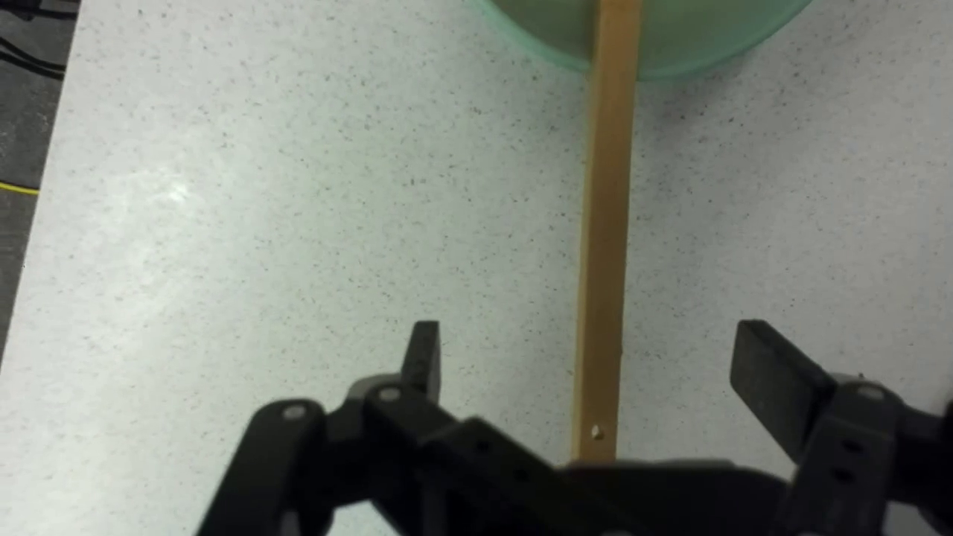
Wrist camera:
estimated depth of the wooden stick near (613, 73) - 19.2 centimetres
